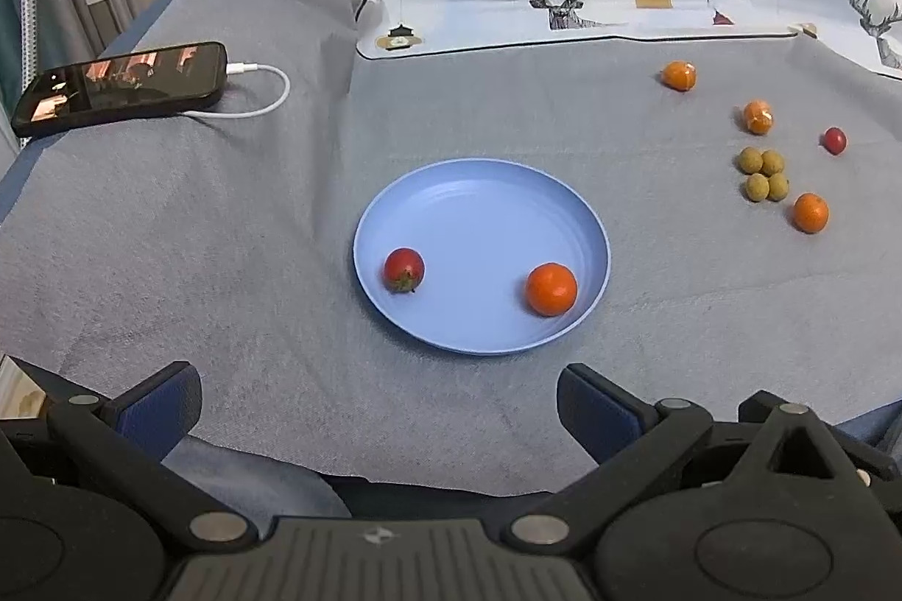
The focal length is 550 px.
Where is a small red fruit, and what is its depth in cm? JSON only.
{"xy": [404, 263], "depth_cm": 40.5}
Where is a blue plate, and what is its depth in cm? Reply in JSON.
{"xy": [481, 223], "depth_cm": 45.2}
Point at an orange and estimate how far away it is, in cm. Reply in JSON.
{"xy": [551, 289], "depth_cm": 37.5}
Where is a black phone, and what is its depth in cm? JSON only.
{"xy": [171, 80], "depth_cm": 35.2}
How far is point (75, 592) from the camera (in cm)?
4.2
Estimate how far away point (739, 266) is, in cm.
40.0
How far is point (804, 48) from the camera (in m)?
0.574
